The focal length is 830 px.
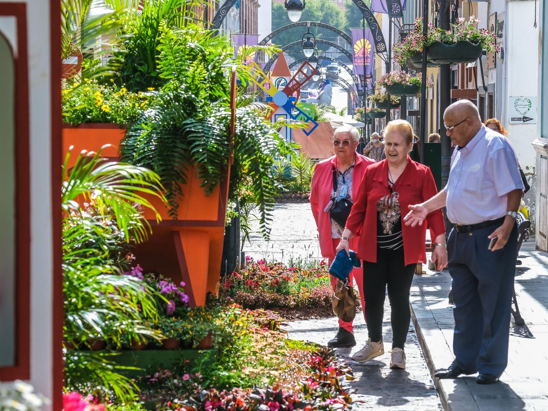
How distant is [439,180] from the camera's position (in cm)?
1074

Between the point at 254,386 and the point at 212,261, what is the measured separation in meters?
1.58

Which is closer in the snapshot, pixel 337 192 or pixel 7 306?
pixel 7 306

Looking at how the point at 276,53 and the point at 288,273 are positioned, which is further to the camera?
the point at 288,273

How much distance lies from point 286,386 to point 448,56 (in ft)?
24.7

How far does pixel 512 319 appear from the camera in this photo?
23.7ft

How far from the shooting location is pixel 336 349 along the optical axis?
6653mm

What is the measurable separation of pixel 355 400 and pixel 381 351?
108cm

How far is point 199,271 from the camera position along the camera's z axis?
578cm

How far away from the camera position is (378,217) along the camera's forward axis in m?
5.92

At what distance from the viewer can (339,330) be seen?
6735mm

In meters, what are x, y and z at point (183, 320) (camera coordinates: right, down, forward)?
(-0.59, 0.75, 5.37)

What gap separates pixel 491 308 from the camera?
5.20 meters

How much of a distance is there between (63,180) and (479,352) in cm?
287

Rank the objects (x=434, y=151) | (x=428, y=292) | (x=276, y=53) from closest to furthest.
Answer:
(x=276, y=53) → (x=428, y=292) → (x=434, y=151)

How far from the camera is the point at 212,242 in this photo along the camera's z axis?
6047mm

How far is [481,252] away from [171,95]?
227cm

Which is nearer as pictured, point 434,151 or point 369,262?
point 369,262

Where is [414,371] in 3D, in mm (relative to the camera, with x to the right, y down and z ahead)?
(1024, 1212, 6051)

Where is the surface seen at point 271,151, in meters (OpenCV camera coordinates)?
(-0.02, -0.35, 5.43)

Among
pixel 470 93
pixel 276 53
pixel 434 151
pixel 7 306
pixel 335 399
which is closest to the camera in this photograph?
pixel 7 306

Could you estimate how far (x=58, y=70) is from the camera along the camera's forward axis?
2.56m

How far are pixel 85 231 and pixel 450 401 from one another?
7.75ft
